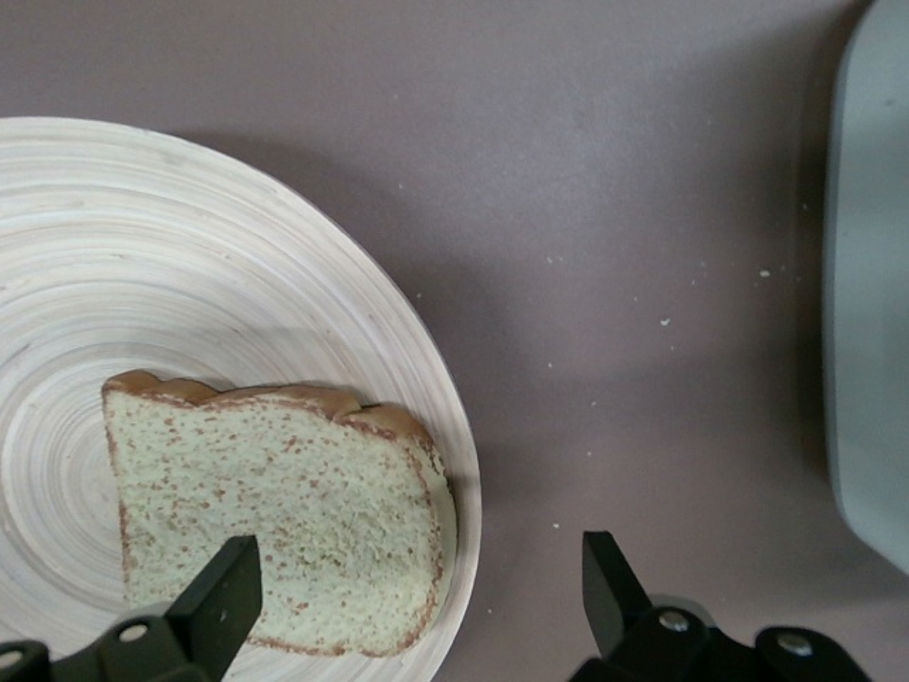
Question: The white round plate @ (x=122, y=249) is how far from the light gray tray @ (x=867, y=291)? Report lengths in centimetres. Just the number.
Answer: 28.3

